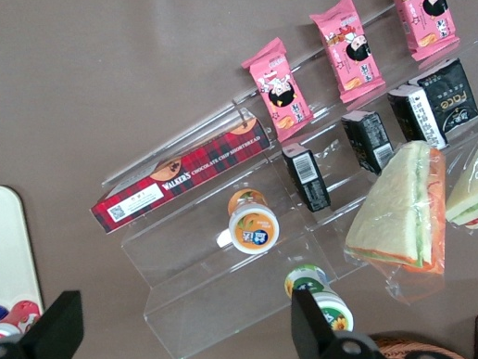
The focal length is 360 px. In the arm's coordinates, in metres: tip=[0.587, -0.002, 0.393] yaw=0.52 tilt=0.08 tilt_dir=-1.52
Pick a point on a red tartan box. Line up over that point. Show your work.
Red tartan box: at (181, 179)
Going straight down, the gripper lands at: (214, 167)
Offset right in the image: about -0.041 m
Offset up in the image: about -0.015 m
Image right, in the arm's axes = (cos(yaw), sin(yaw)) = (cos(0.52), sin(0.52)) = (0.868, 0.497)
Image up, in the arm's axes = (-sin(yaw), cos(yaw)) = (-0.497, 0.868)
Move = offset right * image right + offset up * image up = -0.041 * (0.868, 0.497) + (-0.015) * (-0.497, 0.868) = (-0.028, -0.033) m
New position = tip + move = (0.587, -0.002) + (-0.028, -0.033) = (0.559, -0.035) m
Length of the move = sqrt((-0.028)^2 + (-0.033)^2) = 0.043 m
Lined up to begin with (within 0.02 m)? 0.043 >= 0.02, so no
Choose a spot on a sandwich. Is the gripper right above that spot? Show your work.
Sandwich: at (402, 212)
Going straight down, the gripper lands at: (214, 167)
Offset right in the image: about 0.181 m
Offset up in the image: about -0.026 m
Image right, in the arm's axes = (cos(yaw), sin(yaw)) = (cos(0.52), sin(0.52)) = (0.868, 0.497)
Image up, in the arm's axes = (-sin(yaw), cos(yaw)) = (-0.497, 0.868)
Move = offset right * image right + offset up * image up = 0.181 * (0.868, 0.497) + (-0.026) * (-0.497, 0.868) = (0.170, 0.067) m
New position = tip + move = (0.587, -0.002) + (0.170, 0.067) = (0.757, 0.065) m
Length of the move = sqrt(0.170^2 + 0.067^2) = 0.183 m
Lined up (within 0.02 m)? 0.183 >= 0.02, so no
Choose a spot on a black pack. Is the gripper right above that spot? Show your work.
Black pack: at (441, 99)
Going straight down, the gripper lands at: (214, 167)
Offset right in the image: about 0.263 m
Offset up in the image: about 0.075 m
Image right, in the arm's axes = (cos(yaw), sin(yaw)) = (cos(0.52), sin(0.52)) = (0.868, 0.497)
Image up, in the arm's axes = (-sin(yaw), cos(yaw)) = (-0.497, 0.868)
Move = offset right * image right + offset up * image up = 0.263 * (0.868, 0.497) + 0.075 * (-0.497, 0.868) = (0.191, 0.196) m
New position = tip + move = (0.587, -0.002) + (0.191, 0.196) = (0.778, 0.194) m
Length of the move = sqrt(0.191^2 + 0.196^2) = 0.274 m
Lined up (within 0.02 m)? 0.274 >= 0.02, so no
